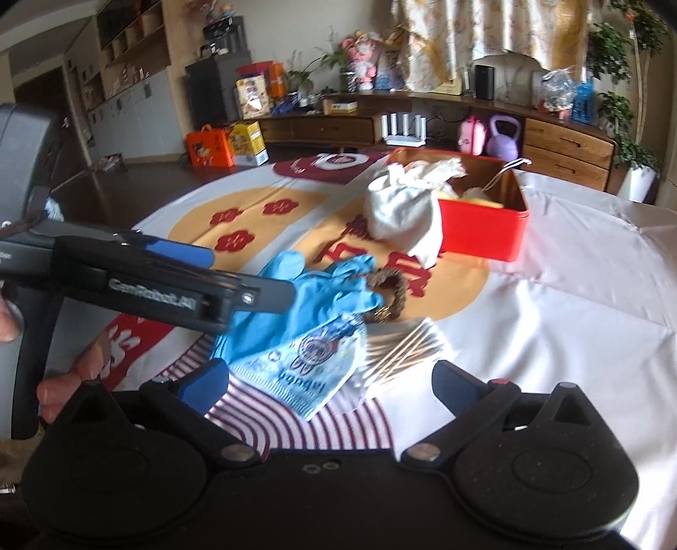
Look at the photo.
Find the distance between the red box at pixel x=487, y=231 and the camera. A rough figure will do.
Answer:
Looks like 12 inches.
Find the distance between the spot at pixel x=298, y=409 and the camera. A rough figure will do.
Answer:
Looks like 8 inches.
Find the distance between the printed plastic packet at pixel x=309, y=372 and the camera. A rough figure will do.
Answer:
Looks like 8 inches.
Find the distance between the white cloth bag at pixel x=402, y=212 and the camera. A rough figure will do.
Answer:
Looks like 12 inches.
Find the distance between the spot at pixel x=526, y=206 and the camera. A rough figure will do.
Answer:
Looks like 11 inches.
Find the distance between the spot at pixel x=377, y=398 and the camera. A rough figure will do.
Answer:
Looks like 8 inches.
